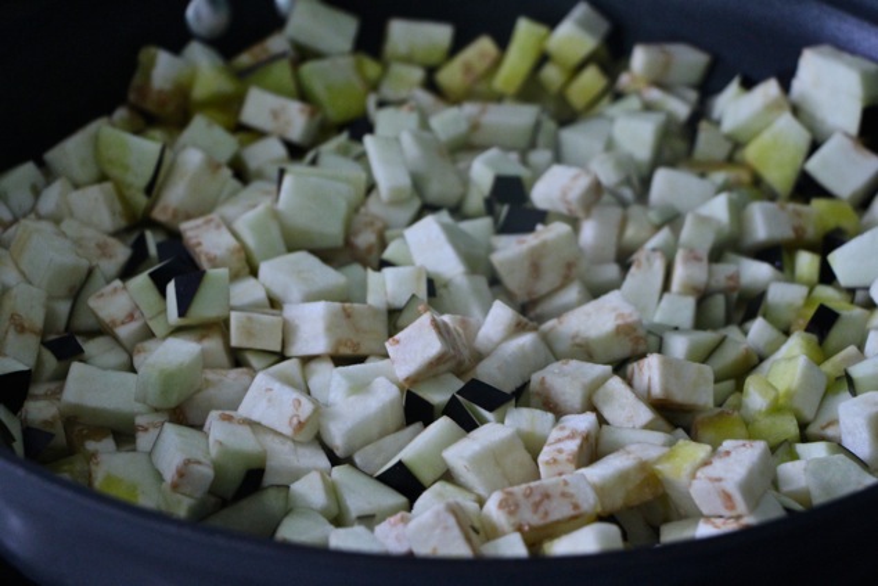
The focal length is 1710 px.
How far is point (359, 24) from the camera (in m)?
0.46
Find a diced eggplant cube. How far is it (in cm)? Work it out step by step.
Pixel: (540, 507)
Edge pixels: (482, 517), (597, 499)
Size in the image = sqrt((597 - 482)^2 + (517 - 499)^2) = 116 px
Actual size: about 2.1 cm
Depth = focal length * actual size / size in the image = 1710 * 2.1 / 116 = 31.0 cm
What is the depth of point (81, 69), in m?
0.41
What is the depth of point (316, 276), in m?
0.38
